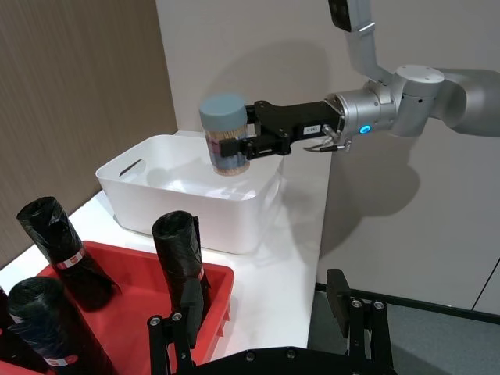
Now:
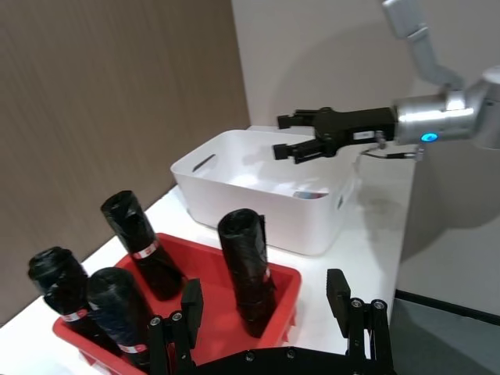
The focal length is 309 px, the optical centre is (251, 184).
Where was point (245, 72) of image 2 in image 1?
[172, 76]
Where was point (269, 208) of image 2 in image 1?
[201, 211]
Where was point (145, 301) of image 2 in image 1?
[78, 311]
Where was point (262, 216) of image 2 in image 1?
[196, 218]
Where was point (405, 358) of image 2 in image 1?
[326, 344]
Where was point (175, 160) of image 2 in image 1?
[100, 165]
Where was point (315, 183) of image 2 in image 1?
[243, 186]
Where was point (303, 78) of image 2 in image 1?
[229, 85]
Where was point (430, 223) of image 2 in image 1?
[344, 220]
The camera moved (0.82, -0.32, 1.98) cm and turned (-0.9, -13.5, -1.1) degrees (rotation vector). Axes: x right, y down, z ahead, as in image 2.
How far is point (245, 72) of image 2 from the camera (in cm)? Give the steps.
Same point in image 1: (172, 76)
Lens distortion: small
Without the rotation = (172, 76) rotated by (0.9, 13.5, 1.1) degrees = (248, 73)
Shift in x = 248 − 245 = 3 px, too small to triangulate
Depth by eye ≈ 90.4 cm
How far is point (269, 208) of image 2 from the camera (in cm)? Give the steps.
Same point in image 1: (201, 211)
Lens distortion: small
Without the rotation = (201, 211) rotated by (0.9, 13.5, 1.1) degrees = (274, 206)
Shift in x = 274 − 269 = 5 px, too small to triangulate
Depth by eye ≈ 45.6 cm
